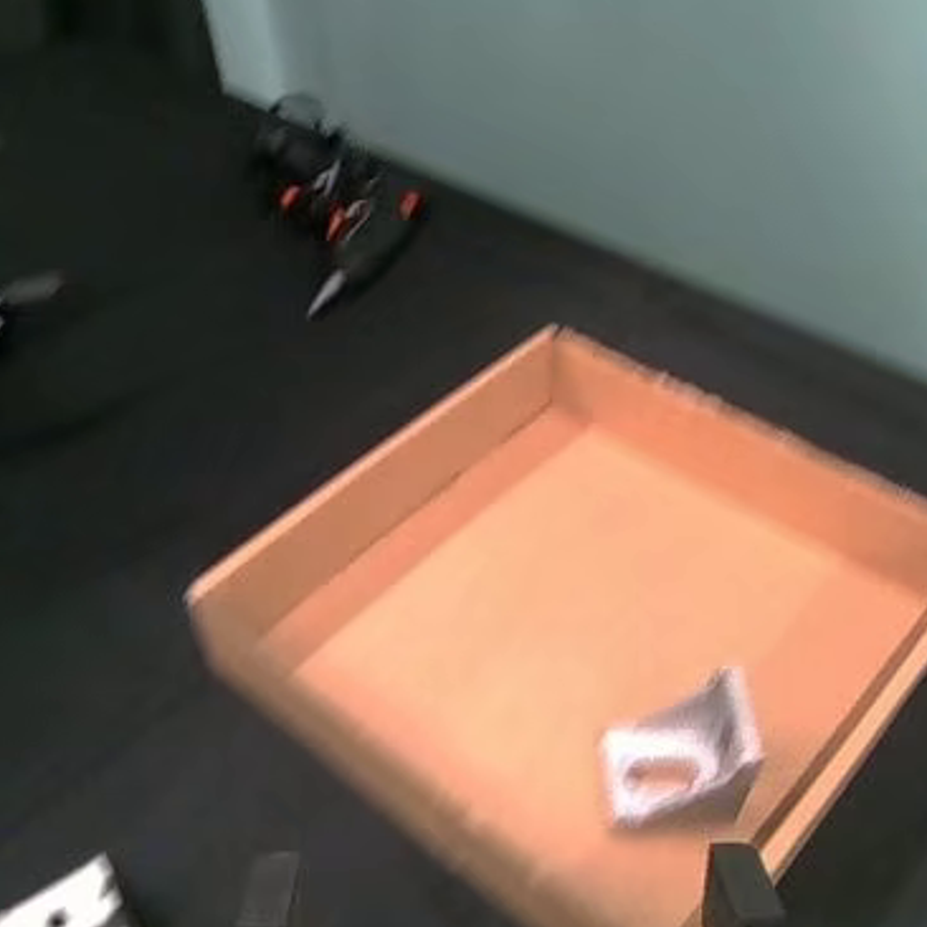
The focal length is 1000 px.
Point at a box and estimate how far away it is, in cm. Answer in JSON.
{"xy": [586, 533], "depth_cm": 40.7}
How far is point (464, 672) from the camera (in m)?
0.360
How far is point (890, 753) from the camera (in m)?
0.335
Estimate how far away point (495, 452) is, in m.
0.442
